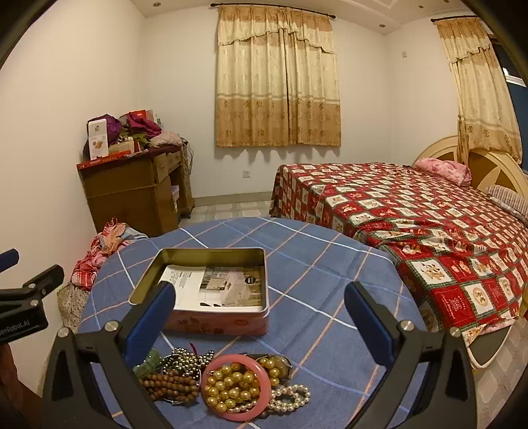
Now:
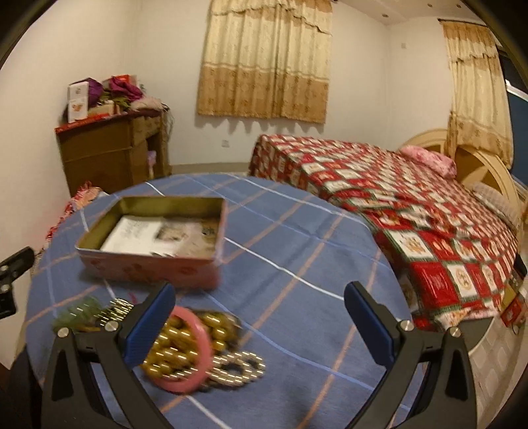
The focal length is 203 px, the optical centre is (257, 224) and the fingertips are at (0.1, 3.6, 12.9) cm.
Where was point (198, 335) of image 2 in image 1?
[258, 376]
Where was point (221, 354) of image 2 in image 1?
[276, 388]
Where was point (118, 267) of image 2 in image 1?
[173, 320]
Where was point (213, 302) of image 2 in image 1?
[265, 346]
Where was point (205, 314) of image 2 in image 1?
[262, 358]
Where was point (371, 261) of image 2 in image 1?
[395, 296]
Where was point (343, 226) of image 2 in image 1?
[369, 264]
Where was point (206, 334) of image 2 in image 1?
[265, 374]
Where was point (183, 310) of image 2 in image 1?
[243, 356]
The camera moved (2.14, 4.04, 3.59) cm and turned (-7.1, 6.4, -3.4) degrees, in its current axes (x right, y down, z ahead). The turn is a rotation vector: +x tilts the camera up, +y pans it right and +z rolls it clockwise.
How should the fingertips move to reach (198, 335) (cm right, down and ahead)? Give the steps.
Match in image 1: (258, 376)
Lens distortion: too large to triangulate
Estimated depth: about 13.5 cm
Right of the camera: about -4.6 cm
Down from the camera: about 8.6 cm
From the fingertips = (right, down, depth) - fingertips = (-4.6, 8.6, 13.5) - (0.1, 3.6, 12.9) = (-4.7, 5.0, 0.6) cm
Would the fingertips close on that exact spot? no
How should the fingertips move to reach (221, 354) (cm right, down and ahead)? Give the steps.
Match in image 1: (276, 388)
Lens distortion: too large to triangulate
Estimated depth: about 14.7 cm
Right of the camera: about -3.1 cm
Down from the camera: about 11.2 cm
From the fingertips = (right, down, depth) - fingertips = (-3.1, 11.2, 14.7) - (0.1, 3.6, 12.9) = (-3.2, 7.6, 1.8) cm
Would the fingertips close on that exact spot? no
